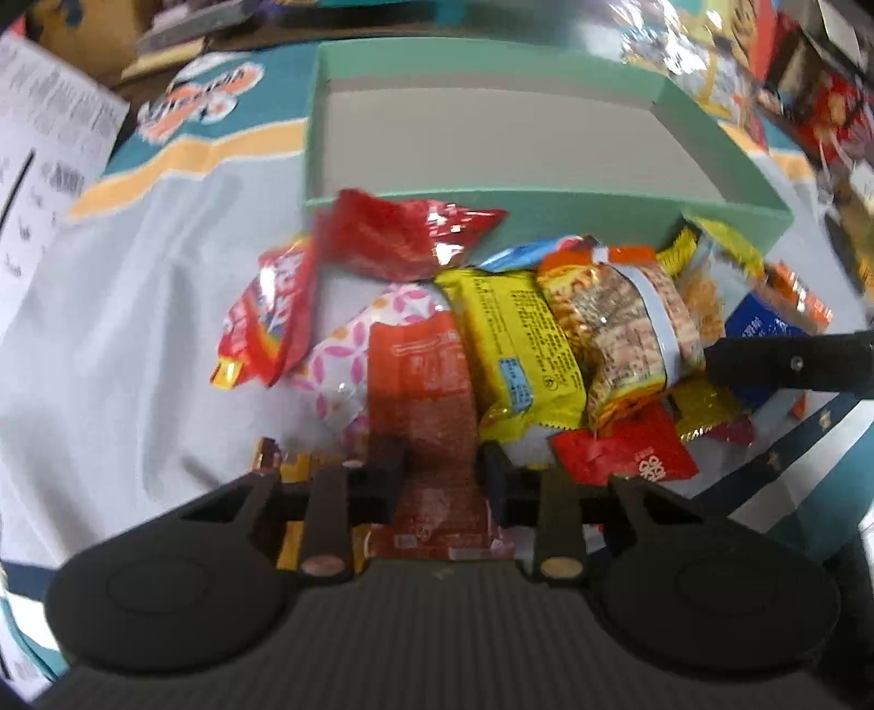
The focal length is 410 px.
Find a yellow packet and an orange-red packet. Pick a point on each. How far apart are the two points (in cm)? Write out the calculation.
Yellow packet: at (526, 378), depth ≈ 17.3 cm
Orange-red packet: at (420, 395), depth ≈ 16.2 cm
Difference across the image ≈ 4.5 cm
Depth difference = 17.3 - 16.2 = 1.1 cm
Total distance = √(difference across the image² + depth difference²) = √(4.5² + 1.1²) = 4.6 cm
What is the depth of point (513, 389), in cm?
16.8
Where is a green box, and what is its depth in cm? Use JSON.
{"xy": [578, 144], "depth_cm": 30.9}
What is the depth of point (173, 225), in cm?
22.3
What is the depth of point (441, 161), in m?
0.27
